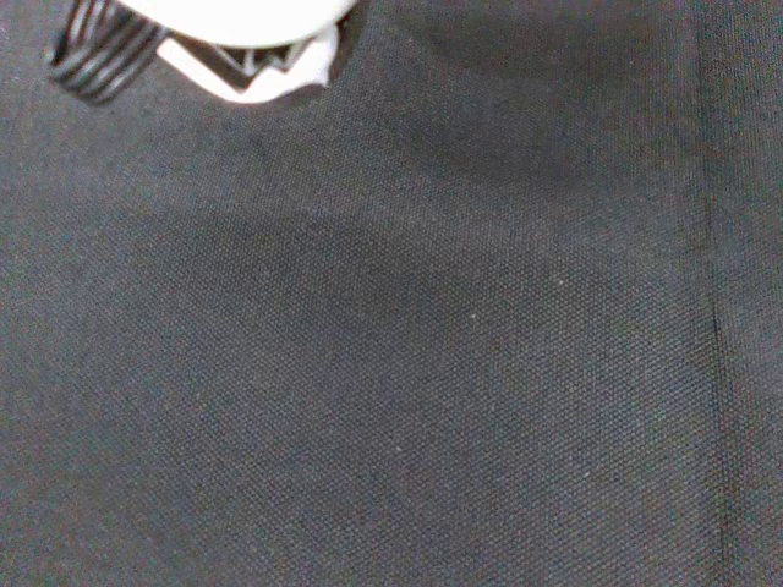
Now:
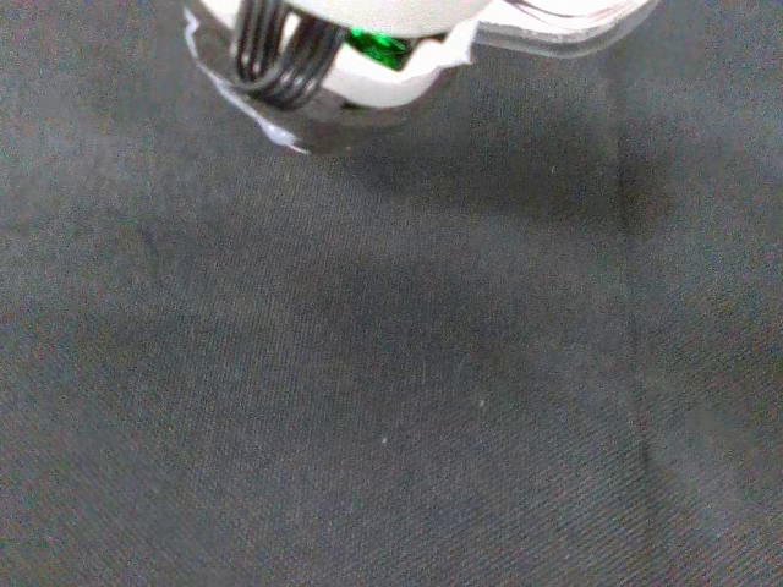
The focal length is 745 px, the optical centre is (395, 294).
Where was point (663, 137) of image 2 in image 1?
[743, 22]
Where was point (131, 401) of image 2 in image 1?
[257, 286]
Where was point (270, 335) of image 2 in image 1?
[370, 228]
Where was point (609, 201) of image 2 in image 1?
[687, 88]
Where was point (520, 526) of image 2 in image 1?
[594, 386]
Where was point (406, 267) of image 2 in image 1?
[490, 162]
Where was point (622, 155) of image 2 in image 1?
[701, 43]
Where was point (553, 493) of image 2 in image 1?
[625, 358]
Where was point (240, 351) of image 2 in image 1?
[345, 242]
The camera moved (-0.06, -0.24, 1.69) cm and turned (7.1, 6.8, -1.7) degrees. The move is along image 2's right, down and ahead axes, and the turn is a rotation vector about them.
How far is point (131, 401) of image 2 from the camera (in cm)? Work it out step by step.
In image 1: (257, 286)
Lens distortion: small
With the camera's turn undone = (257, 286) rotated by (-7.1, -6.8, 1.7) degrees = (161, 374)
Parallax in x = 161 - 131 = 30 px
Pixels from centre = 161 - 395 = -234 px
Depth = (focal length · move right - pixels from centre · move ahead) / parallax = (745 · (-0.06) - (-234) · 1.69) / 30 = (-44.7 - (-395.46)) / 30 = 350.76 / 30 = 11.7 cm
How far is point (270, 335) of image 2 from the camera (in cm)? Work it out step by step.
In image 1: (370, 228)
Lens distortion: small
With the camera's turn undone = (370, 228) rotated by (-7.1, -6.8, 1.7) degrees = (281, 318)
Parallax in y = 318 - 335 = -17 px
Pixels from centre = 318 - 294 = 24 px
Depth = (focal length · move down - pixels from centre · move ahead) / parallax = (745 · (-0.24) - 24 · 1.69) / (-17) = (-178.8 - 40.56) / (-17) = -219.36 / (-17) = 12.9 cm
